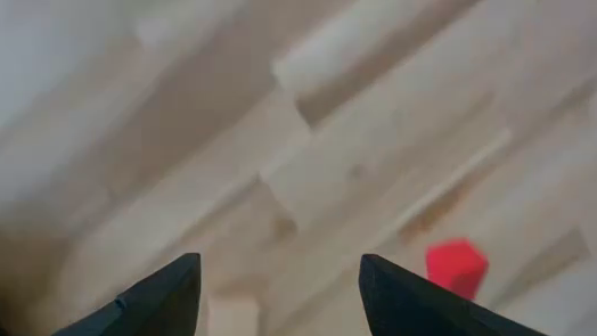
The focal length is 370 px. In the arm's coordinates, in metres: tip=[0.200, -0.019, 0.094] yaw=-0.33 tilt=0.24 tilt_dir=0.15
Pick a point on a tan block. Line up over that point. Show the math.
Tan block: pixel (230, 335)
Where the gripper would land: (229, 196)
Offset right in the picture: about -0.001 m
Offset up in the picture: about -0.095 m
Picture right, in the arm's axes = (cos(yaw), sin(yaw)) = (cos(-0.33), sin(-0.33)) = (0.946, -0.324)
Picture up, in the arm's axes = (-sin(yaw), cos(yaw)) = (0.324, 0.946)
Move = offset right * picture right + offset up * picture up = -0.001 * (0.946, -0.324) + (-0.095) * (0.324, 0.946) = (-0.032, -0.090) m
Goal = tip + move = (0.200, -0.019) + (-0.032, -0.090) = (0.168, -0.109) m
Length of the move = sqrt((-0.032)^2 + (-0.090)^2) = 0.096 m
Lined up already (within 0.02 m)? 0.096 >= 0.02, so no
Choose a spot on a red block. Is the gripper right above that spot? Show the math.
Red block: pixel (455, 268)
Where the gripper would land: (229, 196)
Offset right in the picture: about 0.155 m
Offset up in the picture: about -0.058 m
Picture right, in the arm's axes = (cos(yaw), sin(yaw)) = (cos(-0.33), sin(-0.33)) = (0.946, -0.324)
Picture up, in the arm's axes = (-sin(yaw), cos(yaw)) = (0.324, 0.946)
Move = offset right * picture right + offset up * picture up = 0.155 * (0.946, -0.324) + (-0.058) * (0.324, 0.946) = (0.128, -0.105) m
Goal = tip + move = (0.200, -0.019) + (0.128, -0.105) = (0.328, -0.124) m
Length of the move = sqrt(0.128^2 + (-0.105)^2) = 0.166 m
Lined up (within 0.02 m)? 0.166 >= 0.02, so no
